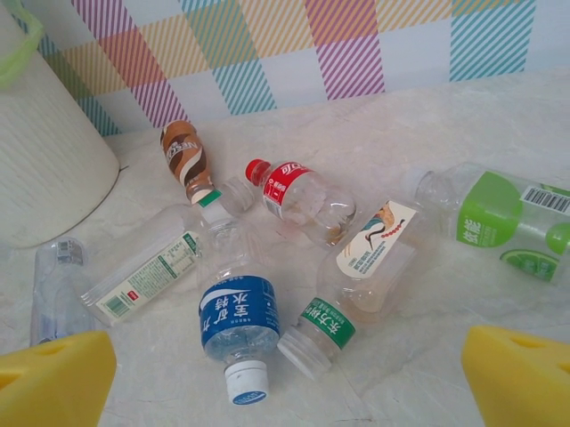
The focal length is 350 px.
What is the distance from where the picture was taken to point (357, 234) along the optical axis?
28.2 cm

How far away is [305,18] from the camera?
1.533ft

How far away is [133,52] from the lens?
0.569m

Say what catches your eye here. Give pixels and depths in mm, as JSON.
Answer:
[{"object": "blue-labelled bottle", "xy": [239, 320], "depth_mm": 262}, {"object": "green-collared bottle", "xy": [365, 267], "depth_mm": 259}]

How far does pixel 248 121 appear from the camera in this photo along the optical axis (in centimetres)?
56.9

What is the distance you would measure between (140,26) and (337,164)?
14.89 inches

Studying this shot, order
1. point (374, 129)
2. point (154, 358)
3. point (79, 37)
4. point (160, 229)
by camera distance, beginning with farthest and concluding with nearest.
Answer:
point (79, 37)
point (374, 129)
point (160, 229)
point (154, 358)

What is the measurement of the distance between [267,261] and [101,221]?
292 millimetres

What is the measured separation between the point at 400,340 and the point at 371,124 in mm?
290

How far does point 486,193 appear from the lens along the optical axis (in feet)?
0.884

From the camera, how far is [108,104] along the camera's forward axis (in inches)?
26.29

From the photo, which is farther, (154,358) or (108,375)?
(154,358)

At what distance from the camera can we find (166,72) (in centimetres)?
58.3

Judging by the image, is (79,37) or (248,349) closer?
(248,349)

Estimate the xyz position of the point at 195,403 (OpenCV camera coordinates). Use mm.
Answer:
(-72, 159, 292)

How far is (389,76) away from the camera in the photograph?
49.9cm

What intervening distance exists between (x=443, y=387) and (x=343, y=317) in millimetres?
85

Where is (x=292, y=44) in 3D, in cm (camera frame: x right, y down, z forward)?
(1.7, -24.3, 49.8)
